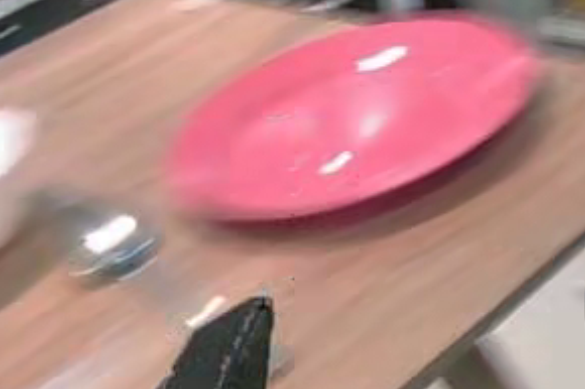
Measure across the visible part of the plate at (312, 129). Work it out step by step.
Actual size ~ 20.8 cm
Edges: (168, 178), (537, 55)
Size in the image = sqrt((537 - 168)**2 + (178 - 55)**2) = 389 px
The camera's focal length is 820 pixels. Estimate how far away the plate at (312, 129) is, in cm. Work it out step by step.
Depth = focal length * actual size / size in the image = 820 * 20.8 / 389 = 43.8 cm
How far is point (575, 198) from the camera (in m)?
0.353
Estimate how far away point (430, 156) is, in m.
0.397
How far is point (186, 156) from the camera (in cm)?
45.5
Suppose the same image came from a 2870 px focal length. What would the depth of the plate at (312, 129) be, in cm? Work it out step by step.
Depth = focal length * actual size / size in the image = 2870 * 20.8 / 389 = 153.5 cm
